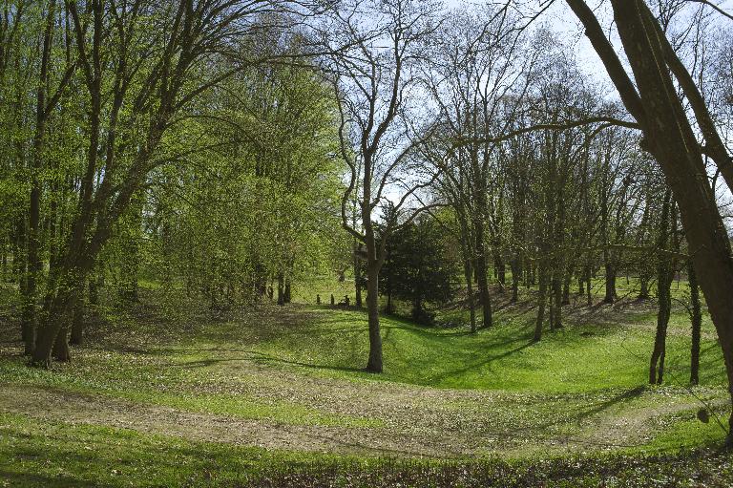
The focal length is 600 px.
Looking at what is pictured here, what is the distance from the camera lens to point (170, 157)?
17641 mm

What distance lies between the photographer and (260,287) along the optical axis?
33312 millimetres

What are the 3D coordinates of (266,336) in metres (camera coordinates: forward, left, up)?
(28.69, 4.79, -4.44)

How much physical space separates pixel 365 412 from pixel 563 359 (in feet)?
53.1

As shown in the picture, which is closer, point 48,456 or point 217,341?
point 48,456

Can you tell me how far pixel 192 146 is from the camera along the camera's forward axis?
19.6 m

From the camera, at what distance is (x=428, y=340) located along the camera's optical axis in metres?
32.0

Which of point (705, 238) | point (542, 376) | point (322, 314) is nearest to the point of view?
point (705, 238)

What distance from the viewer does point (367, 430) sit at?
546 inches

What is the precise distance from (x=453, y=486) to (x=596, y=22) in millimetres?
6113

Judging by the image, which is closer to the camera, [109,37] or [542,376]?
[109,37]

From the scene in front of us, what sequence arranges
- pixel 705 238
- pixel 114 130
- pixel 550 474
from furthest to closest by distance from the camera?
pixel 114 130 > pixel 550 474 > pixel 705 238

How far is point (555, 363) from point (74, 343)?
21213 millimetres

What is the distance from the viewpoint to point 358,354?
1102 inches

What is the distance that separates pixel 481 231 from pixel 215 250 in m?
13.8

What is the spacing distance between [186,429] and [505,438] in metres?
7.02

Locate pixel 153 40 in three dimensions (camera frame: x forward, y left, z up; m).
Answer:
(19.42, 6.93, 6.61)

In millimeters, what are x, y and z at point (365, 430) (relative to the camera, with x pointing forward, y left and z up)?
(13828, 33, -4307)

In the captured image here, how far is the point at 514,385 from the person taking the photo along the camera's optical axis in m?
25.2

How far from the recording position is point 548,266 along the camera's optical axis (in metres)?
12.0

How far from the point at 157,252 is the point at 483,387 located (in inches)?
549

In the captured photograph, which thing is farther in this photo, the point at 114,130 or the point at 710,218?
the point at 114,130

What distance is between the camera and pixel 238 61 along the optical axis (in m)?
18.2
